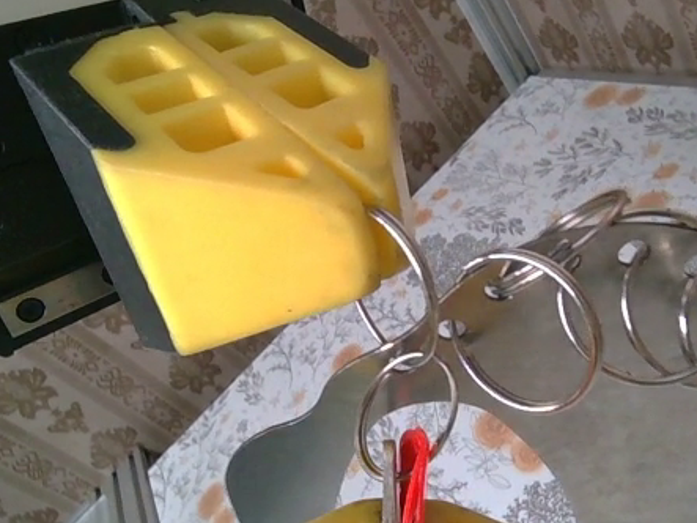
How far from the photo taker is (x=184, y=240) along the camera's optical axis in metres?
0.089

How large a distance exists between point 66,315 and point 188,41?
0.248 ft

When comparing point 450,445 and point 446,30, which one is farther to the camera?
point 446,30

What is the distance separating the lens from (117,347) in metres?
0.766

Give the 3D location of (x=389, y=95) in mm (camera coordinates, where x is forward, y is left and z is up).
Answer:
(103, -7, 27)

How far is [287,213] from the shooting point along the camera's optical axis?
0.084 metres

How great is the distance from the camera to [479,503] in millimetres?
437

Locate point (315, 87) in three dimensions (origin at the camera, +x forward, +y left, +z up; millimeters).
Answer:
(106, 5, 29)

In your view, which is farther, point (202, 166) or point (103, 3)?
point (103, 3)

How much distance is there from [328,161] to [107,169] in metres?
0.030

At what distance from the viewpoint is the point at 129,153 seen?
87 millimetres

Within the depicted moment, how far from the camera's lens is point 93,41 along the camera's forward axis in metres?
0.112

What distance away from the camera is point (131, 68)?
0.109 metres

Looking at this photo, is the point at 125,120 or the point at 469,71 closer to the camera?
the point at 125,120

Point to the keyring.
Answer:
(513,315)

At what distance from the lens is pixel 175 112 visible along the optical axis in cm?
9.5

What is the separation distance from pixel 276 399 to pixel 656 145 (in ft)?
1.549

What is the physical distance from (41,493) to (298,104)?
0.837m
